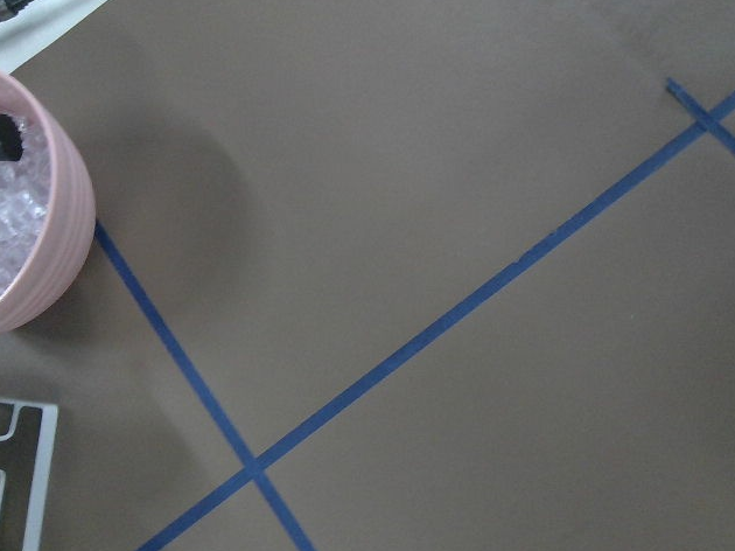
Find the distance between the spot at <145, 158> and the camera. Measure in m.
0.434m.
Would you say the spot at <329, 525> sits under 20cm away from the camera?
No.
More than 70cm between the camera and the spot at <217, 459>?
No.
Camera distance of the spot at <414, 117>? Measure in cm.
40.7cm.
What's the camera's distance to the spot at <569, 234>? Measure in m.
0.374m.
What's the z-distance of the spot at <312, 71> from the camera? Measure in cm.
42.7cm.
